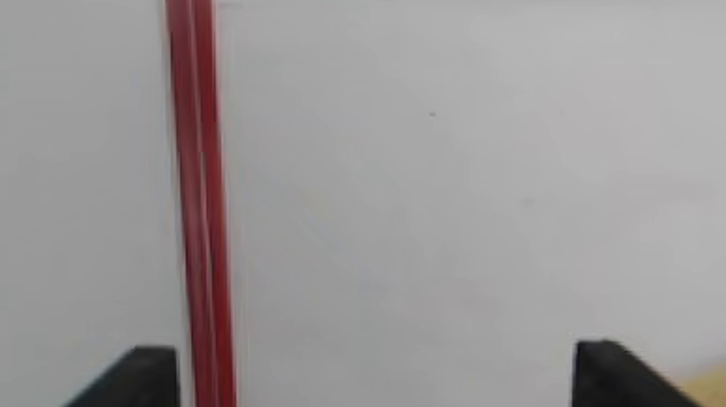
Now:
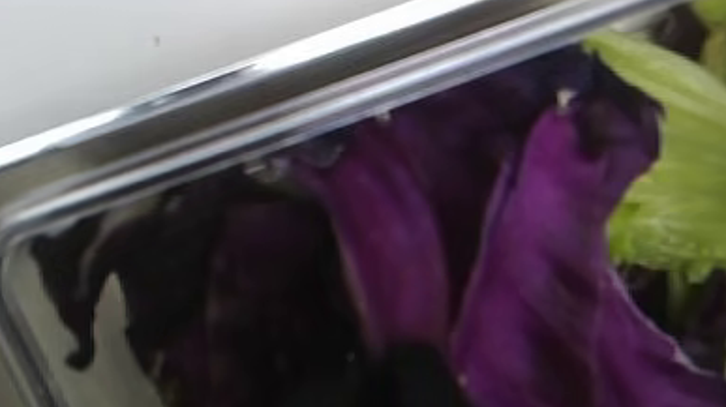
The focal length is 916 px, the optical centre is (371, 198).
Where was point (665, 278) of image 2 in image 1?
out of view
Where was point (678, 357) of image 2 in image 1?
out of view
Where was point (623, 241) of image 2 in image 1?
out of view
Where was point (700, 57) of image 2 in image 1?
out of view
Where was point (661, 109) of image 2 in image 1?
out of view
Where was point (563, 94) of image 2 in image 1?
out of view
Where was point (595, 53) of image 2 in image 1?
out of view
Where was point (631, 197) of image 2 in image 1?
out of view
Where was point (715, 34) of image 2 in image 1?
out of view
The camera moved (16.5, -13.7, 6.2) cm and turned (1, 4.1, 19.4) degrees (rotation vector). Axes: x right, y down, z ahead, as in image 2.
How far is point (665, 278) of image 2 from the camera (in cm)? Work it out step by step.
In image 1: out of view, so can't triangulate
Depth ≈ 15.6 cm
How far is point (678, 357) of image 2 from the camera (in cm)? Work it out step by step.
In image 1: out of view, so can't triangulate
Depth ≈ 14.6 cm
